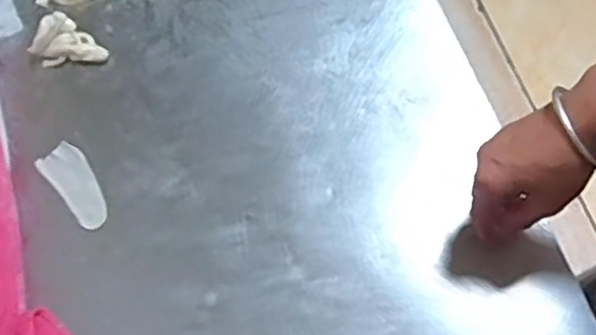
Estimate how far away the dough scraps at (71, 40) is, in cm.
63.5
